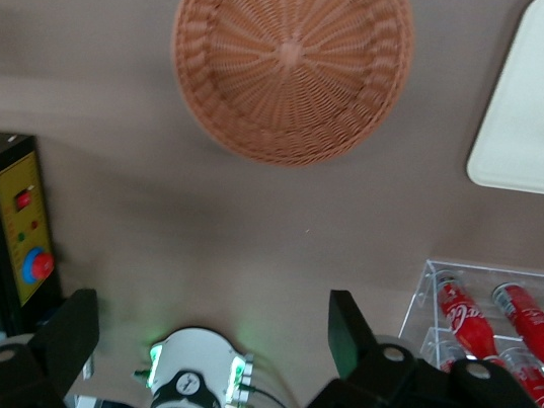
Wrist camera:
Which side would I find the round reddish-brown basket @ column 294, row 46 on relative to my fingers, left or right? -> right
How far does the hand need to go straight ahead to be even with the round reddish-brown basket? [cm] A rough figure will do. -> 39 cm
Looking through the gripper camera, what's the vertical distance between the gripper's aim line and the round reddish-brown basket? [cm] A rough figure will do. -> 16 cm up
